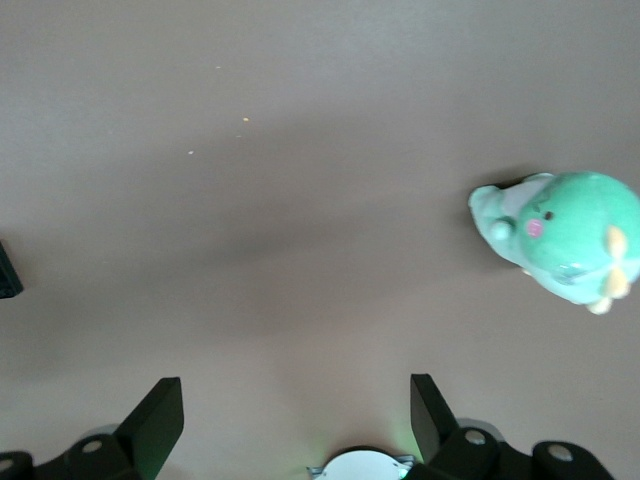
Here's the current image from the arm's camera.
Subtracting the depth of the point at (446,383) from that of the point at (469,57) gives -17.9 centimeters.
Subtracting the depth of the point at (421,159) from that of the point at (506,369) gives 12.2 centimeters.
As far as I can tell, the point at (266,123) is 45.7 centimeters from the camera.
